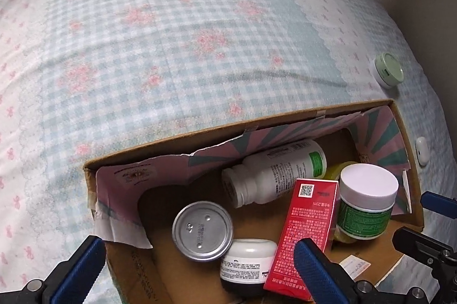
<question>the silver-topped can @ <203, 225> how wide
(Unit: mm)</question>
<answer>51 millimetres</answer>
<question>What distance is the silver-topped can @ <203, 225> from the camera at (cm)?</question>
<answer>18 centimetres</answer>
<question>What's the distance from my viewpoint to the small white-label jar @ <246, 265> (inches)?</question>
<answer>7 inches</answer>
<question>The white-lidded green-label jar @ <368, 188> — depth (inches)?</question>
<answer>7 inches</answer>
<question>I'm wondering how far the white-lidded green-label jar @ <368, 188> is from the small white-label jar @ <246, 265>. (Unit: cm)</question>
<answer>14 centimetres</answer>
